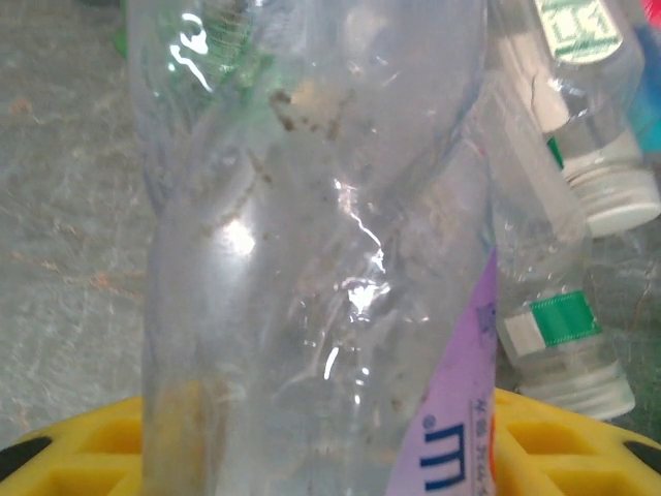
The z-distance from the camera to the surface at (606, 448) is 6 cm.
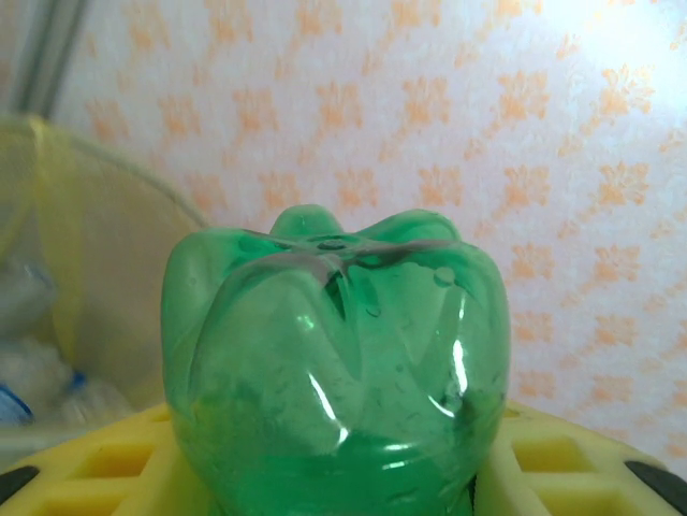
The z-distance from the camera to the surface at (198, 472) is 6 cm.
